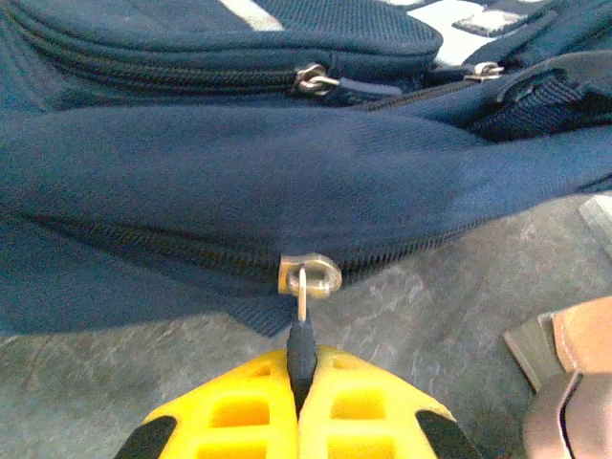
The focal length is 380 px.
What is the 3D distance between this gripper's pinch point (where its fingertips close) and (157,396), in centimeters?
9.5

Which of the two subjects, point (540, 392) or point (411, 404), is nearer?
point (411, 404)

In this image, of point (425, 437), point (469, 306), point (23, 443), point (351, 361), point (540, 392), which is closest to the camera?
point (425, 437)

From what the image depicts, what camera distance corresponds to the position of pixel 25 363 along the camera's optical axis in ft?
0.488

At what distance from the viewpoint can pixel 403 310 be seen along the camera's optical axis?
219 millimetres

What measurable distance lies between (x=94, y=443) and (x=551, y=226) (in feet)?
1.135

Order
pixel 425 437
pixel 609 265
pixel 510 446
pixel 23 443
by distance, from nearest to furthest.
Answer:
pixel 425 437 → pixel 23 443 → pixel 510 446 → pixel 609 265

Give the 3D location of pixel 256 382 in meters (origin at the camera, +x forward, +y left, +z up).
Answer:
(0.075, 0.009, -0.030)

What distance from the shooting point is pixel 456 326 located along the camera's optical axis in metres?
0.224

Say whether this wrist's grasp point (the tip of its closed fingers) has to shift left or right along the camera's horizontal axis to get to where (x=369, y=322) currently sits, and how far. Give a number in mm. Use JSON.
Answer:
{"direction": "right", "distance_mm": 37}

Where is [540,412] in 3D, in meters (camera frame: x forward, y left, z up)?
(0.139, -0.090, -0.068)

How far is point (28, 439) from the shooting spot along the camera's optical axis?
0.447 ft

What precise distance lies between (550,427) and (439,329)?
0.291 feet

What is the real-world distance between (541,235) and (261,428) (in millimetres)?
315

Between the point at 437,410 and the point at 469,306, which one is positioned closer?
the point at 437,410

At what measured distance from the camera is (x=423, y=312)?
223mm

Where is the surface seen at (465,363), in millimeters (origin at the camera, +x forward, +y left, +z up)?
(211, -93, -75)

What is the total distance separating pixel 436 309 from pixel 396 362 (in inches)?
1.89

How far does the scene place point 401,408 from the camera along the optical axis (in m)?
0.064

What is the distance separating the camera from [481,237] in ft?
0.911

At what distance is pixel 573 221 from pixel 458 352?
0.665 feet

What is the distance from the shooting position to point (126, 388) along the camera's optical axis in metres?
0.155

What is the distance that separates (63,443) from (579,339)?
0.260 m

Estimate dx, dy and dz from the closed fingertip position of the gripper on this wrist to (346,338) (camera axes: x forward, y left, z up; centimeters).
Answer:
(10.4, -2.3, -2.2)

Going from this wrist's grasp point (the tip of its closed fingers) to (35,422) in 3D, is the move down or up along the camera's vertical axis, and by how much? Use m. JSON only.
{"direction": "down", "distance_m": 0.037}

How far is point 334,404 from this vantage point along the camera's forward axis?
72 mm

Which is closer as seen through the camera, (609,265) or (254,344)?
(254,344)
